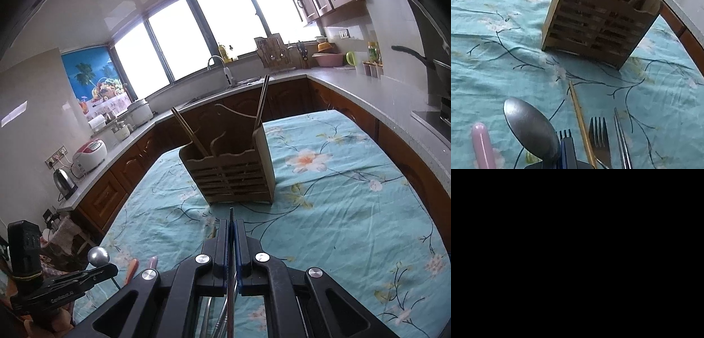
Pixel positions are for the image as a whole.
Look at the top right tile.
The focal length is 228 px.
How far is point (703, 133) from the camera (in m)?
0.357
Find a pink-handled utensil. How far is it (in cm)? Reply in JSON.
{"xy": [485, 161], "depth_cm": 20.4}
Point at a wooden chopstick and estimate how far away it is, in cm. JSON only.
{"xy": [580, 118], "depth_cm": 28.0}
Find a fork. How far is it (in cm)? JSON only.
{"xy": [600, 140], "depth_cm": 27.3}
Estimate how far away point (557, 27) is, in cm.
32.1
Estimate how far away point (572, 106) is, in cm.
29.3
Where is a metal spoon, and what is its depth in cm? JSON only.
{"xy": [531, 129], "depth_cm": 9.4}
